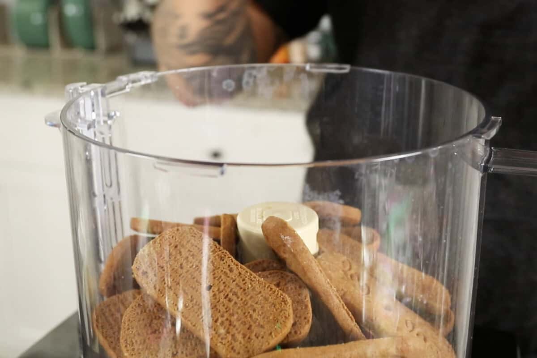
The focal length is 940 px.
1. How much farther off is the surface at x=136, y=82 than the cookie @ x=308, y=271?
14 cm
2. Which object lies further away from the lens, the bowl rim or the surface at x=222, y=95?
the surface at x=222, y=95
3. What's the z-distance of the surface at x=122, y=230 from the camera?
48 cm
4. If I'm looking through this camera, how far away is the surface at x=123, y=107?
57 cm
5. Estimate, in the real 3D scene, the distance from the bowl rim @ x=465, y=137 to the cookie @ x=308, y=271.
10 cm
